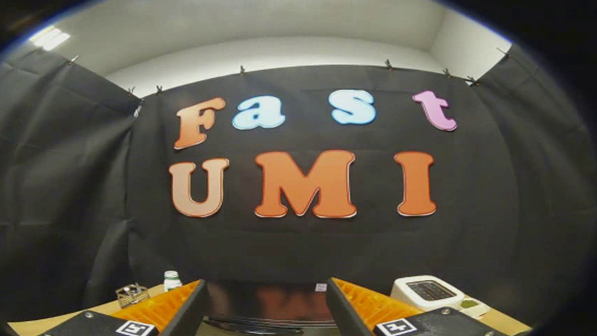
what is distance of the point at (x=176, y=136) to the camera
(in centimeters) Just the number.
94.5
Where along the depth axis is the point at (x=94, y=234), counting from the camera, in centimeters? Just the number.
69.5
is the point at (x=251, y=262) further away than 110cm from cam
Nope
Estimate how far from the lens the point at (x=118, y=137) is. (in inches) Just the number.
35.6
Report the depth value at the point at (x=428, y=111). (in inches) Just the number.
32.3
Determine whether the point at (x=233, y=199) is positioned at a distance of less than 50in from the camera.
Yep
